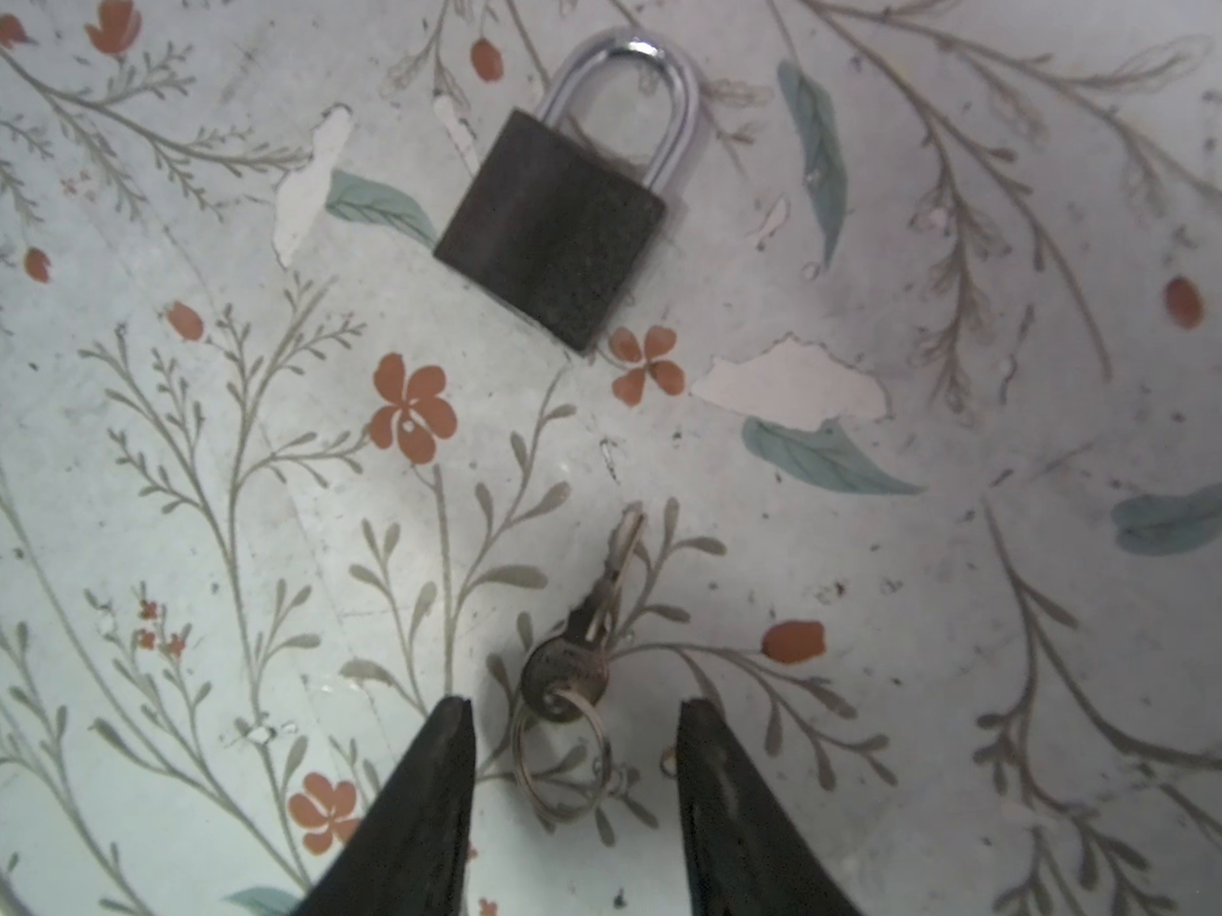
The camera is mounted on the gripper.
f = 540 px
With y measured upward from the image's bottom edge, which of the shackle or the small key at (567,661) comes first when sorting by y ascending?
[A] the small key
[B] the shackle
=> [A] the small key
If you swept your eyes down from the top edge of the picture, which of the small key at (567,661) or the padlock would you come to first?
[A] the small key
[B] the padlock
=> [B] the padlock
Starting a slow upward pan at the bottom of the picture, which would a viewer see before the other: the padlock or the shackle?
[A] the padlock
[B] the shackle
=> [A] the padlock
